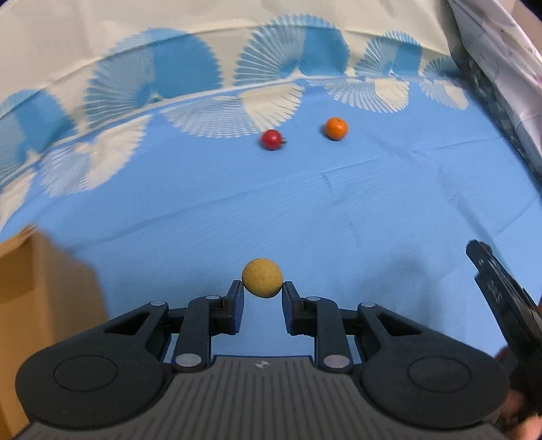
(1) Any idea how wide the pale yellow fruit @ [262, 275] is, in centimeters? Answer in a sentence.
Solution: In reality, the pale yellow fruit @ [262, 275] is 2.5 cm wide.
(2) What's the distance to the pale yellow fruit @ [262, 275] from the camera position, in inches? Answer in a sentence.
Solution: The z-distance from the camera to the pale yellow fruit @ [262, 275] is 5.6 in.
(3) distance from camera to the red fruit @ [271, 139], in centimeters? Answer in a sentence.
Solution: Along the camera's viewing axis, the red fruit @ [271, 139] is 36.1 cm out.
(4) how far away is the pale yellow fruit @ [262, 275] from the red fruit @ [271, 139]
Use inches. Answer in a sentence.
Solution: From the red fruit @ [271, 139] to the pale yellow fruit @ [262, 275] it is 10.6 in.
